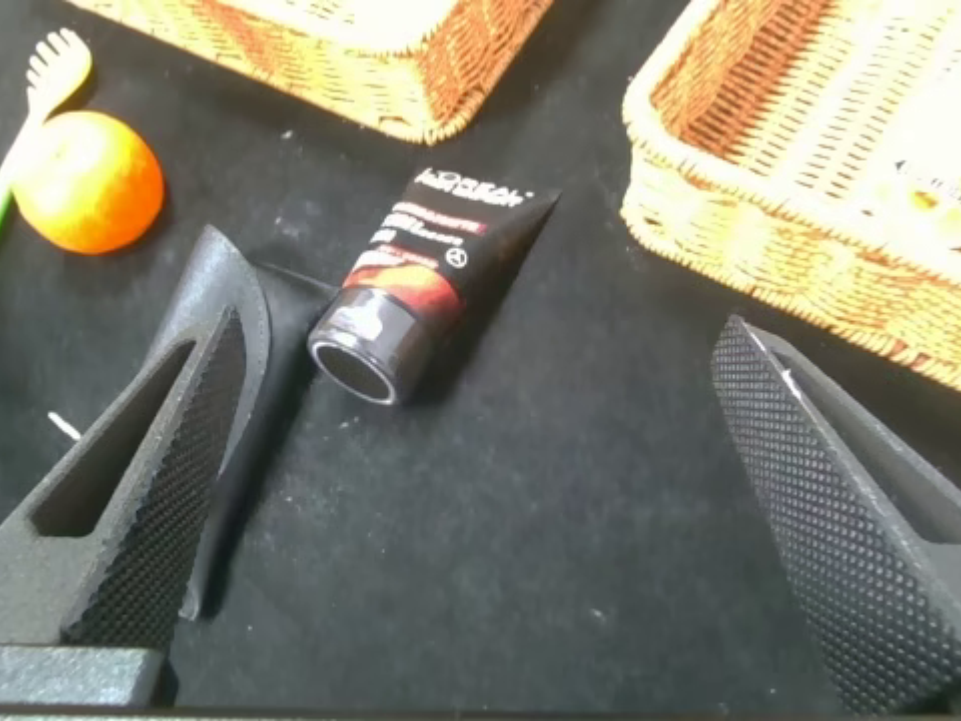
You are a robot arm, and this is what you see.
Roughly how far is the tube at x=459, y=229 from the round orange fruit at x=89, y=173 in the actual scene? 19.8 centimeters.
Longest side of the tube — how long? 12.1 centimeters.
